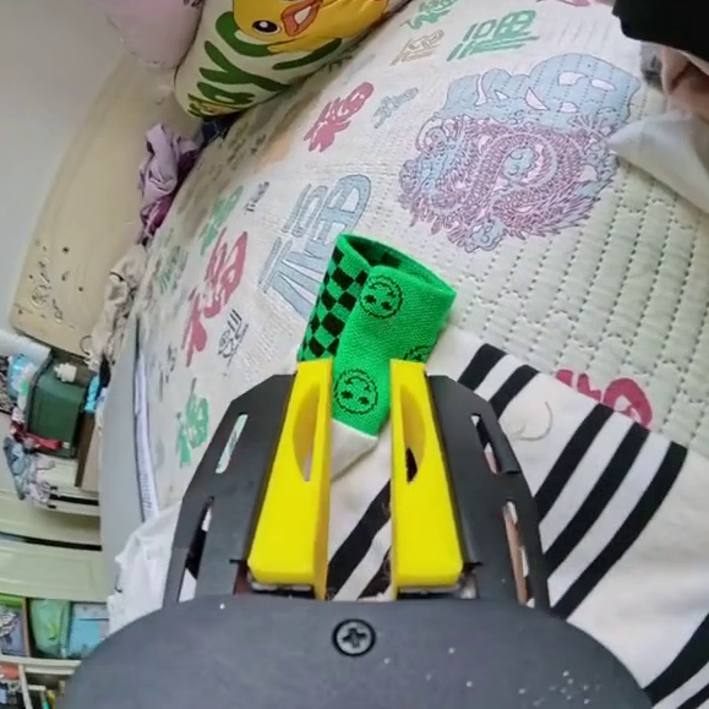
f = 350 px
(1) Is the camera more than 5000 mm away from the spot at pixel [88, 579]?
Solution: no
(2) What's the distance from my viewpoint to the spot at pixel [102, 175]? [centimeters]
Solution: 161.7 cm
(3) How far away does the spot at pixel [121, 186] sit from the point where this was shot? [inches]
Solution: 66.5 in
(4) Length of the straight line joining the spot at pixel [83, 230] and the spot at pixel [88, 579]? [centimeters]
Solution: 255.7 cm
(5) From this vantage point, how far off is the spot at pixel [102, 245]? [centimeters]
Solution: 175.3 cm
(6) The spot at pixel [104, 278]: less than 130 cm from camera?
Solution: no
